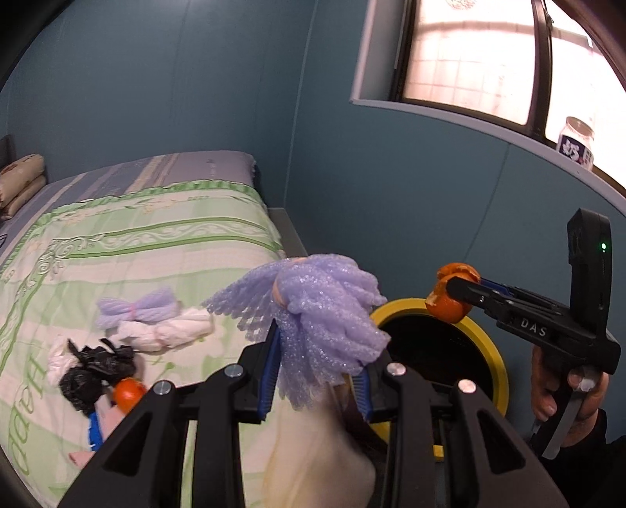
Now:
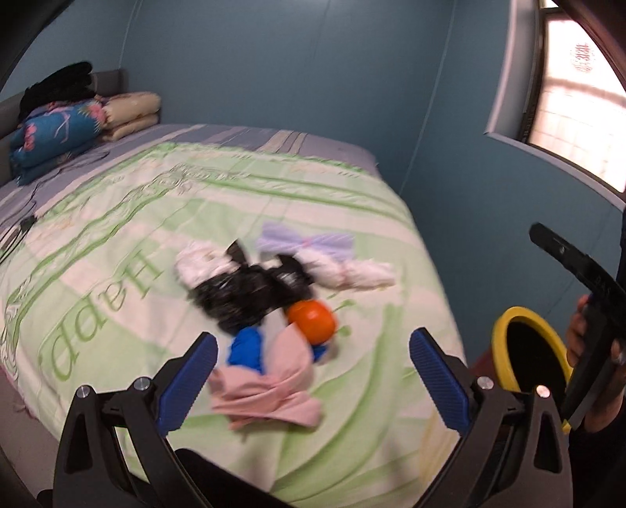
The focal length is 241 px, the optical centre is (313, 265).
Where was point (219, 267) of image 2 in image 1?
[66, 363]
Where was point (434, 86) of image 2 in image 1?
[302, 67]
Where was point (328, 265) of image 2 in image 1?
[142, 335]
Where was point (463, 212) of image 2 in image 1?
[343, 191]
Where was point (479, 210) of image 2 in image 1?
[357, 186]
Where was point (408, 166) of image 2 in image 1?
[289, 155]
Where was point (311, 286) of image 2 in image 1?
[136, 357]
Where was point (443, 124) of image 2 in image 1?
[313, 103]
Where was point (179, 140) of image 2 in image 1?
[59, 205]
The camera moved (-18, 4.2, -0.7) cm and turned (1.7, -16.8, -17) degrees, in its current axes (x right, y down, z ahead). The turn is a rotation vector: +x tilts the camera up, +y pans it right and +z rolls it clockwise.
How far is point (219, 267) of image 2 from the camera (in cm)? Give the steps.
In image 1: (66, 363)
Lens distortion: too large to triangulate
Estimated depth ≈ 25.3 cm
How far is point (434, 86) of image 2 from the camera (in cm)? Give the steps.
In image 1: (302, 67)
Lens distortion: too large to triangulate
Estimated depth ≈ 116.8 cm
